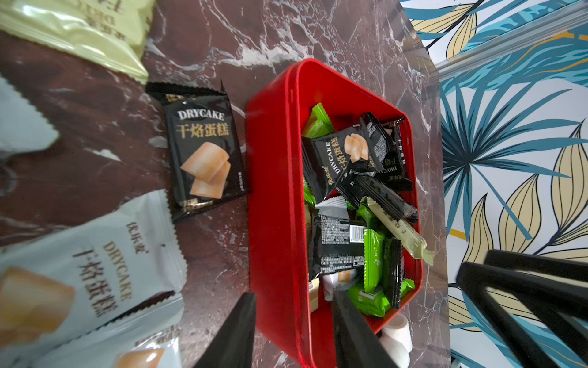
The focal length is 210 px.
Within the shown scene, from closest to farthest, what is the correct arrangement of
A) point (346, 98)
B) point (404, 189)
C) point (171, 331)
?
1. point (171, 331)
2. point (346, 98)
3. point (404, 189)

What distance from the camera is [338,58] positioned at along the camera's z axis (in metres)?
0.258

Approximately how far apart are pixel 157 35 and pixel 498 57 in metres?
0.773

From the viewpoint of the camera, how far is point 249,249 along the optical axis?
0.155 m

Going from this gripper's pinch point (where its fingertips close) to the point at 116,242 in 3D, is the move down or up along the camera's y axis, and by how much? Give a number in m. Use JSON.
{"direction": "up", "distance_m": 0.024}

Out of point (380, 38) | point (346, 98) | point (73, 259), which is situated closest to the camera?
point (73, 259)

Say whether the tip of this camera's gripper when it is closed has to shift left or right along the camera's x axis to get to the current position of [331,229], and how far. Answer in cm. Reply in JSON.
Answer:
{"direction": "right", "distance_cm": 3.3}

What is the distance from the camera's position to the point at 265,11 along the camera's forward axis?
0.609ft

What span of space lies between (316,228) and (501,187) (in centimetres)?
58.0

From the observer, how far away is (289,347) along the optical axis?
4.63 inches

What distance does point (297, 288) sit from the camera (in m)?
0.117

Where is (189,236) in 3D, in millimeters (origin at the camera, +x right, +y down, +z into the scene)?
(-66, 32, 131)

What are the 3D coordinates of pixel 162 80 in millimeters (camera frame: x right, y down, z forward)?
(-81, -60, 128)

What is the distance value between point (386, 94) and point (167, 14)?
318 millimetres

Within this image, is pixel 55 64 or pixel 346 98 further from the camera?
pixel 346 98

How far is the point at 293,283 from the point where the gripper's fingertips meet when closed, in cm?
2.1

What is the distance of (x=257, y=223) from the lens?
5.76 inches

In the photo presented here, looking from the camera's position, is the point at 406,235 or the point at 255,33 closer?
the point at 255,33

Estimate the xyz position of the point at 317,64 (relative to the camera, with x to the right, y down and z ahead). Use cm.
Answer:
(1.6, -7.3, 13.5)

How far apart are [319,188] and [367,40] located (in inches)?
10.33

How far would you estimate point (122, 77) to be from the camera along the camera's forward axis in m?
0.116

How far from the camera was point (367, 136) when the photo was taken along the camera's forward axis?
8.40 inches

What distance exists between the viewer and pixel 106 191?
0.107m

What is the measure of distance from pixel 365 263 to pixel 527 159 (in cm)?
55.3

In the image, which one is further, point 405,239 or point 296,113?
point 405,239

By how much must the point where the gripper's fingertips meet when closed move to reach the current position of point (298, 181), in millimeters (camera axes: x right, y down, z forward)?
(3, -51, 23)

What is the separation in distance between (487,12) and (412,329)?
651mm
